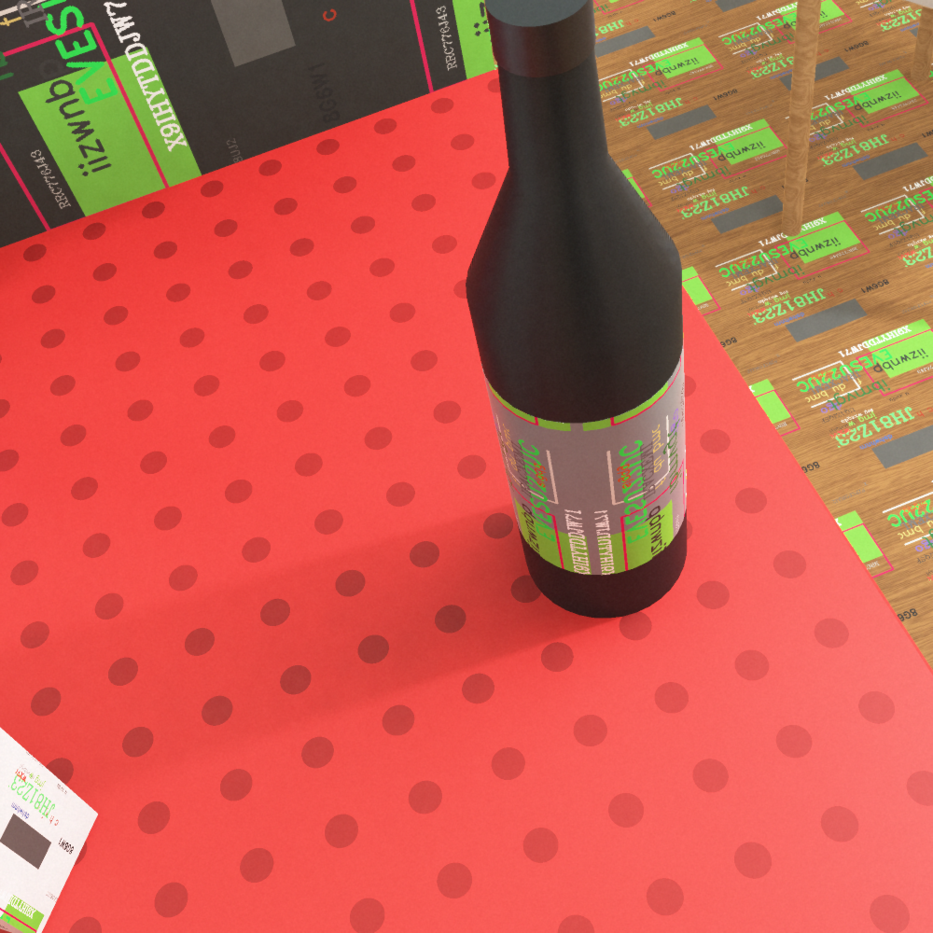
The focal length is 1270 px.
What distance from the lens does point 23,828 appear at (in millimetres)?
508

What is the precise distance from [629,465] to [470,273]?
0.317ft

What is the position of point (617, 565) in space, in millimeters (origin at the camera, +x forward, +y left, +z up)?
(539, -64, -42)

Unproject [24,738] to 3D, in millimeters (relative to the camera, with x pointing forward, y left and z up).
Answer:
(588, 204, -126)

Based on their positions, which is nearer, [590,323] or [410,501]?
[590,323]

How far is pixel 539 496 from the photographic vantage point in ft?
1.67

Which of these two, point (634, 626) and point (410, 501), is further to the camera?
point (410, 501)

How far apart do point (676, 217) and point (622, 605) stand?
1391 millimetres

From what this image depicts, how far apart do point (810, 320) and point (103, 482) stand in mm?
1263

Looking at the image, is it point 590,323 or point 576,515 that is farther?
point 576,515

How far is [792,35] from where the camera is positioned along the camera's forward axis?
205.9 centimetres

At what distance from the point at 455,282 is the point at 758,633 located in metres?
0.27

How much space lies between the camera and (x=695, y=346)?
2.157ft

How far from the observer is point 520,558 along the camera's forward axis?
60.2 cm

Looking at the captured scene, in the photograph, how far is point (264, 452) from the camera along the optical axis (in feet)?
2.17

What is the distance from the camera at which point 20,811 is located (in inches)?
19.83

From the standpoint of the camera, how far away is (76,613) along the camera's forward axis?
622mm
